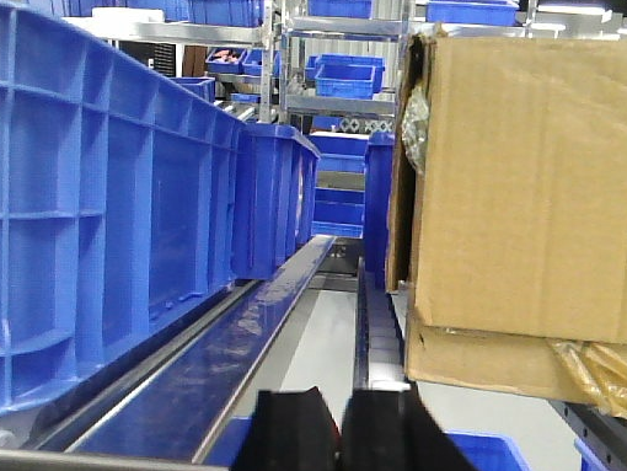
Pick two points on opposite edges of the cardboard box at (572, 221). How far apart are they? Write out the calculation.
Physical size ≈ 19.1 cm
Endpoints: (566, 400), (580, 40)
Size in pixels = sqrt((580 - 566)^2 + (400 - 40)^2) = 360 px
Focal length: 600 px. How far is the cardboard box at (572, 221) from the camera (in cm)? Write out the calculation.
Depth = focal length * physical size / size in pixels = 600 * 19.1 / 360 = 31.8 cm
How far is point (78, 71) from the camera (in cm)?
26.4
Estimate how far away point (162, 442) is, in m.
0.277
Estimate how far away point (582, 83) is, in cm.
30.9
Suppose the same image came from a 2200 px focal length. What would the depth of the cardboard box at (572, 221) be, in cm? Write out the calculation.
Depth = focal length * physical size / size in pixels = 2200 * 19.1 / 360 = 116.7 cm
